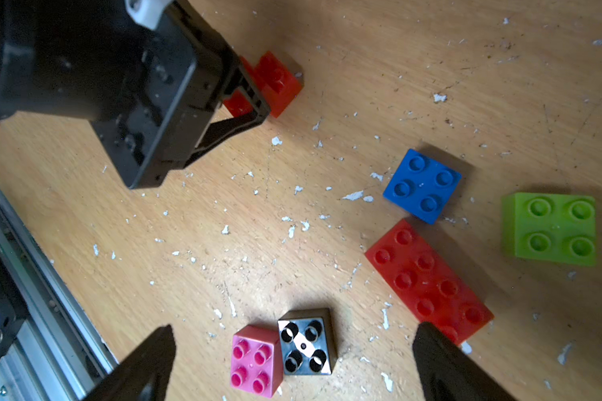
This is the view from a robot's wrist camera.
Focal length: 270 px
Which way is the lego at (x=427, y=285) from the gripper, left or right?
Right.
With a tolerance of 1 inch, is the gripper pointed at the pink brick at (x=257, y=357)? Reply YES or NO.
NO.
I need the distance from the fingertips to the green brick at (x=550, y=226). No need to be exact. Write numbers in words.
Six inches.
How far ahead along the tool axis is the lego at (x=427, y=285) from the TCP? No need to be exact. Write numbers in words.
Two inches.
